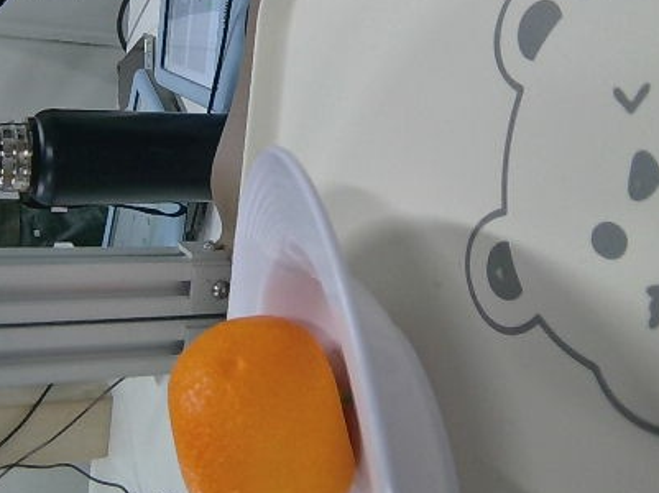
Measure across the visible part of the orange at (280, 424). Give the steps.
Real size ≈ 4.8 cm
Edges: (176, 447), (345, 411)
Size in the image = √((345 − 176)² + (447 − 411)²) = 173 px
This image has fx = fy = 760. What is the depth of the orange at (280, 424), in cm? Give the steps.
Depth = focal length × real size ÷ size in the image = 760 × 4.8 ÷ 173 = 21.1 cm
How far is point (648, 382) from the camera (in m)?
0.175
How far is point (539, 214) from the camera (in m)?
0.208
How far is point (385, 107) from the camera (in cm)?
27.9
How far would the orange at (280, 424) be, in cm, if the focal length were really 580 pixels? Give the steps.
Depth = focal length × real size ÷ size in the image = 580 × 4.8 ÷ 173 = 16.1 cm
